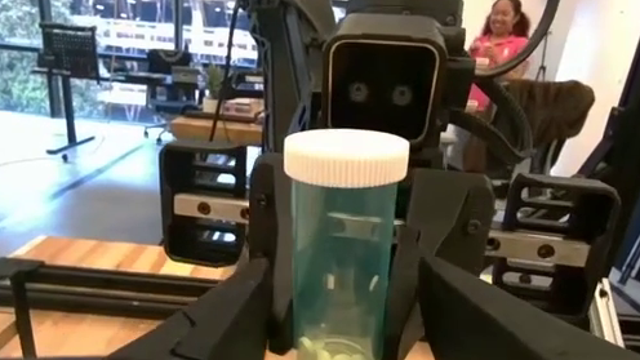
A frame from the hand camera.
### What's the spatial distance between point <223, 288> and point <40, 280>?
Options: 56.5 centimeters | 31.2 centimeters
56.5 centimeters

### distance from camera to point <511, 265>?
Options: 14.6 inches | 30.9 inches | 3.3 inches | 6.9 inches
6.9 inches

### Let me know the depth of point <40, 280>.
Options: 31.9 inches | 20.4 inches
20.4 inches

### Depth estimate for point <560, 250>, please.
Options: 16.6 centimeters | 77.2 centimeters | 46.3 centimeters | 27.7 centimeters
16.6 centimeters

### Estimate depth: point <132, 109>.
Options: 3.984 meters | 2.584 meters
3.984 meters

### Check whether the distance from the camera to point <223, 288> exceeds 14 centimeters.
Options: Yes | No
No

